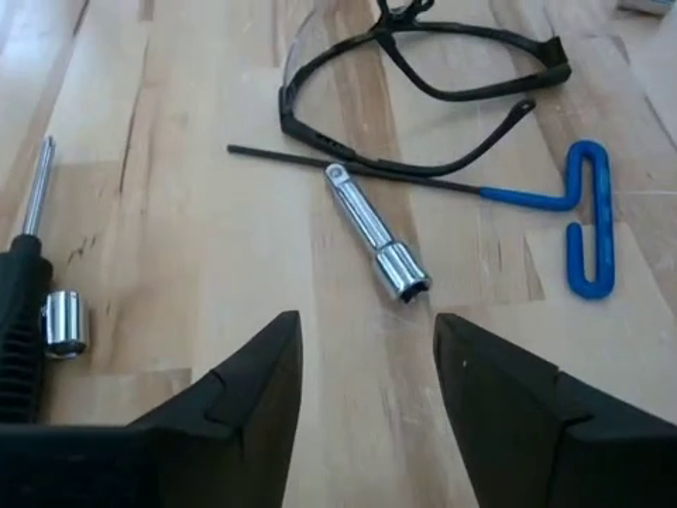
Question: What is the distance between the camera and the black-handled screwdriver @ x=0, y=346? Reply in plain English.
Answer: The distance from the camera to the black-handled screwdriver @ x=0, y=346 is 14.8 cm.

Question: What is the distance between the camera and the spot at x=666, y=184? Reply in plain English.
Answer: The photo places the spot at x=666, y=184 at a depth of 20.1 cm.

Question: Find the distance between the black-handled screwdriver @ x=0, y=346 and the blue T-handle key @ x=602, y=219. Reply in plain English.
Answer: distance from the black-handled screwdriver @ x=0, y=346 to the blue T-handle key @ x=602, y=219 is roughly 22.9 cm

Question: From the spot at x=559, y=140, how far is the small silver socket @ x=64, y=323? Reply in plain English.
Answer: The distance of the spot at x=559, y=140 from the small silver socket @ x=64, y=323 is about 22.4 cm.

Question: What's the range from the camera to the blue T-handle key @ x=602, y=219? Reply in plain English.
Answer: The range from the camera to the blue T-handle key @ x=602, y=219 is 18.9 cm.

